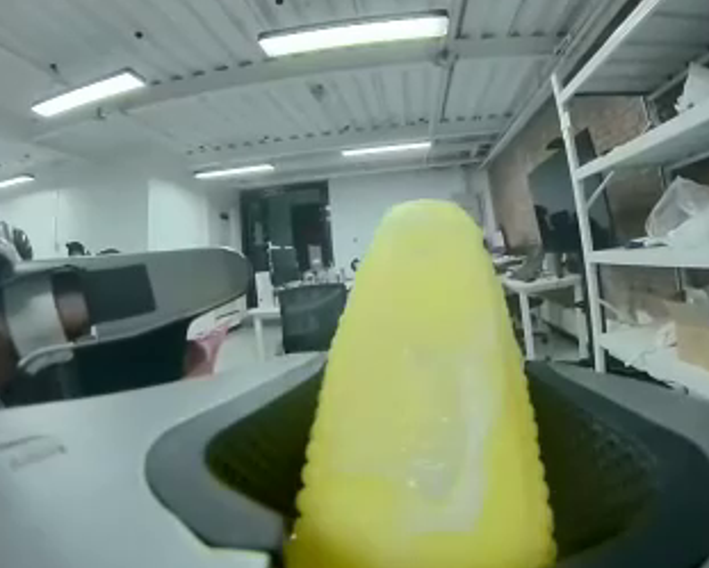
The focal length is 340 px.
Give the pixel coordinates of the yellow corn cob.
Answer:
(420, 414)

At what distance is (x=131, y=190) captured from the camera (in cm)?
415.7

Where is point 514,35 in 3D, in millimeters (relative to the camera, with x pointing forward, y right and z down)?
(2026, 1217, -1946)

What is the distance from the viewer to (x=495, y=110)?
11.874ft

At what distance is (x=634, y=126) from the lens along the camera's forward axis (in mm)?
1428

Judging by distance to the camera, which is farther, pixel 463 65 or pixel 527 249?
pixel 527 249

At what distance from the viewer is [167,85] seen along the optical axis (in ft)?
8.740

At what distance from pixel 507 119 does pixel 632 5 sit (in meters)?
2.761

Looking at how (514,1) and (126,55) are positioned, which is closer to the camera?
(514,1)

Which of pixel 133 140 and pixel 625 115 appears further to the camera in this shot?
pixel 133 140

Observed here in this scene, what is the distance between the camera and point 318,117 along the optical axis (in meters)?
3.743

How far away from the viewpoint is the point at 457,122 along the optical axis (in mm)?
3959

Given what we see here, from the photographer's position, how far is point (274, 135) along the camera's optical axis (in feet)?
13.983

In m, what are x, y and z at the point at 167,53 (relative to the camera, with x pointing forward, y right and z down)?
(2.248, -1.588, -1.691)

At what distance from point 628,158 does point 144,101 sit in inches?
144.16

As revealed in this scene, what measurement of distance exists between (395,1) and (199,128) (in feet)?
9.923

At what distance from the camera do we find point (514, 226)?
427.3 centimetres

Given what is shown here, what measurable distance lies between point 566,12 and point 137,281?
2945 mm
